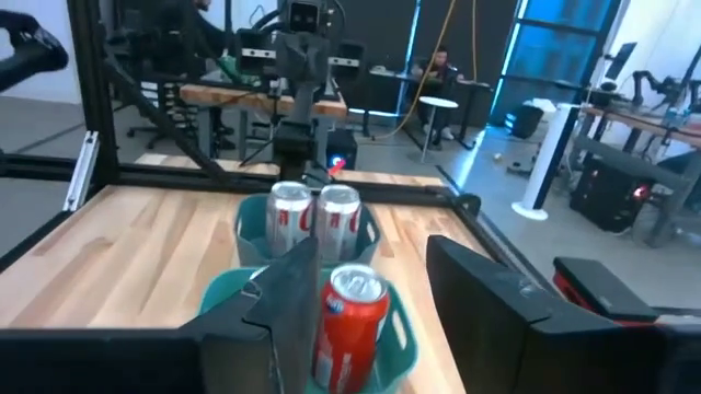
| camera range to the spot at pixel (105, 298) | 44 centimetres |
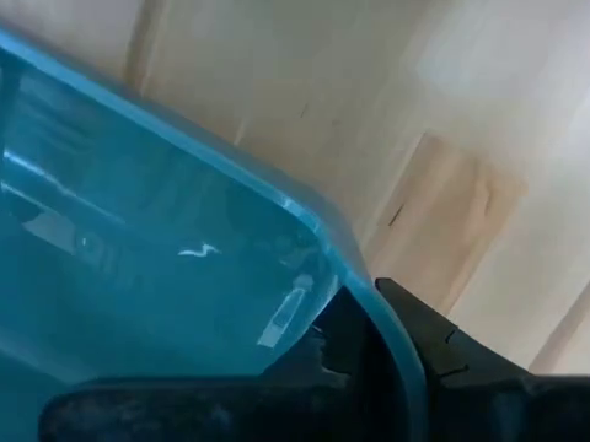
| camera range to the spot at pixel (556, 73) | 13 centimetres |
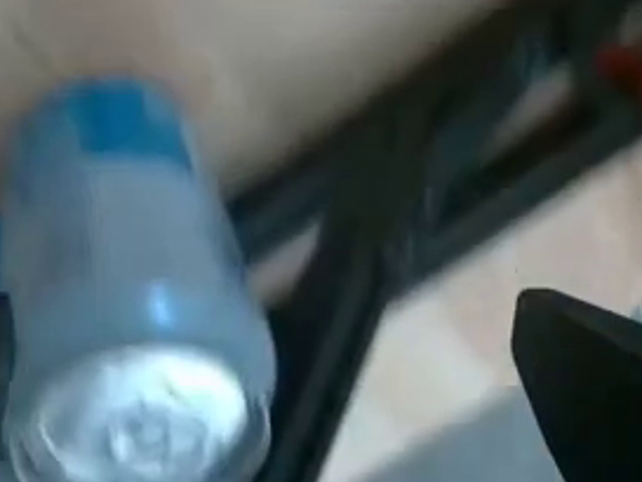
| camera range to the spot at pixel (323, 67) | 26 centimetres |
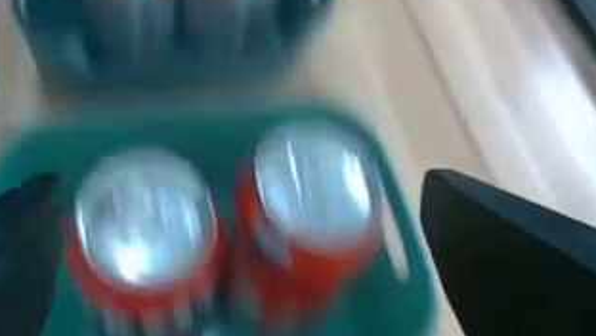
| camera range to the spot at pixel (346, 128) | 35 centimetres |
